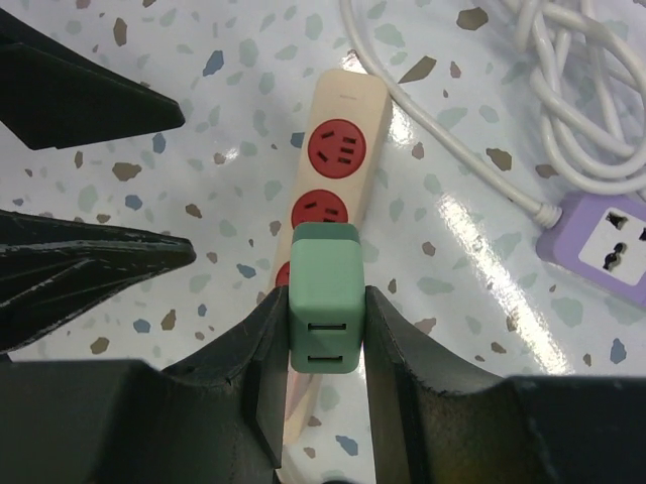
After swapping the purple power strip at (598, 239) with the green plug, is the green plug on the left or right side of the purple power strip at (598, 239), as seen by the camera?
right
If the robot shifts sideways to the camera's left, does it go away from or toward the purple power strip at (598, 239)?
away from
